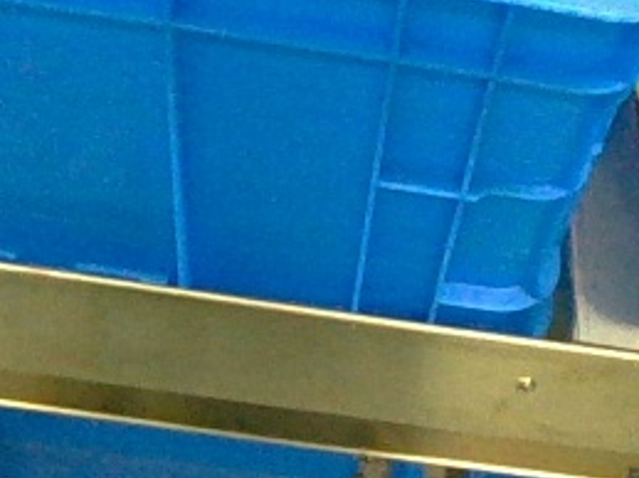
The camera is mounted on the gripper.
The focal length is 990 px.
Q: Based on this photo, what's the distance between the surface at (536,203) and the surface at (519,82)? Measure in mm.
A: 56 mm
Q: Estimate the real-world distance between the surface at (445,52) and the surface at (112,141). Measure in mm.
A: 112 mm
Q: how far away is the surface at (445,52) from the camera in this shot
Measure in mm.
A: 277 mm
Q: How far is it from the surface at (600,442) over to the surface at (169,220)? Measure in mm.
A: 196 mm
Q: Looking at this photo, what's the depth of the surface at (519,82)? Measure in mm.
A: 279 mm
